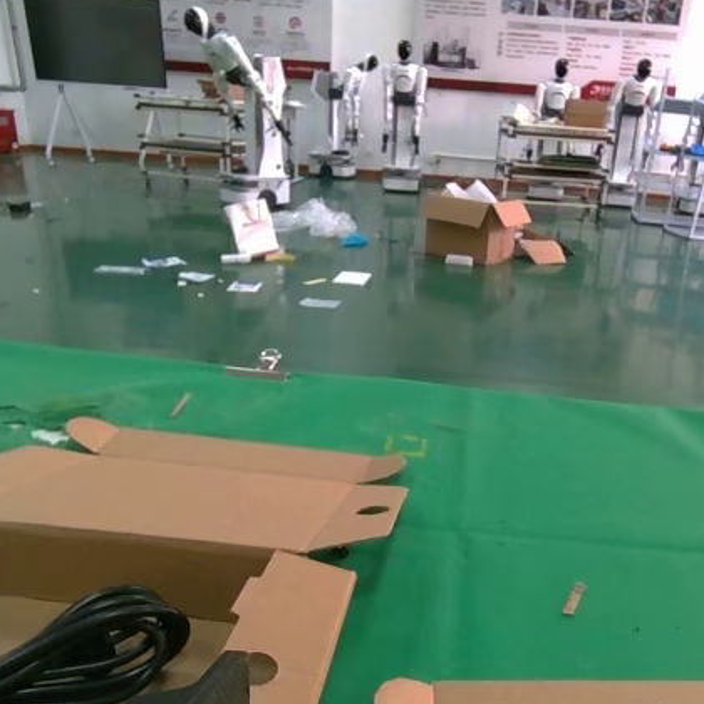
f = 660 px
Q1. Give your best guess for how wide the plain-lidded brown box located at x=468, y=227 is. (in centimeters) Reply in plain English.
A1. The real-world width of the plain-lidded brown box located at x=468, y=227 is close to 33.9 cm.

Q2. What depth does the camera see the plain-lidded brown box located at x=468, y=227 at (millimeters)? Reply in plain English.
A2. Seen from the camera, the plain-lidded brown box located at x=468, y=227 lies at a depth of 4006 mm.

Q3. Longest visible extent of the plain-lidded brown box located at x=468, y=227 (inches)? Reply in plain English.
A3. The real-world length of the plain-lidded brown box located at x=468, y=227 comes to approximately 22.0 in.

